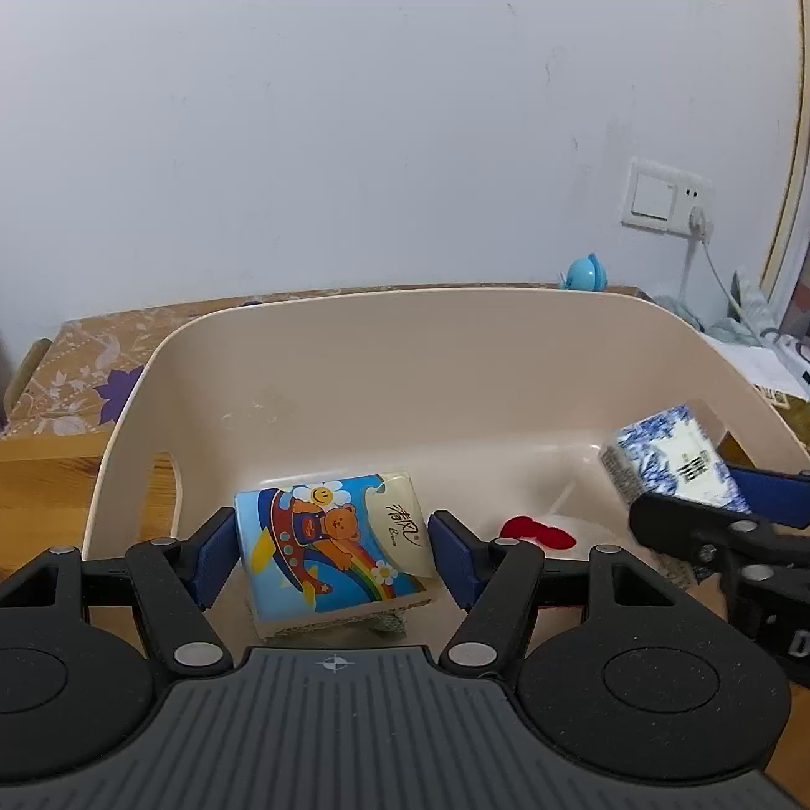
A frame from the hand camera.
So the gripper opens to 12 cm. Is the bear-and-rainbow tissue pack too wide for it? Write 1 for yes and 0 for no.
0
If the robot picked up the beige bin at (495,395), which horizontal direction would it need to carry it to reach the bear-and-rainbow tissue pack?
left
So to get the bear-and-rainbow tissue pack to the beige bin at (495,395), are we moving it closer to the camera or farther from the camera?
farther
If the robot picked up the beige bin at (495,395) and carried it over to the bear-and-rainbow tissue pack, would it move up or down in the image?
down
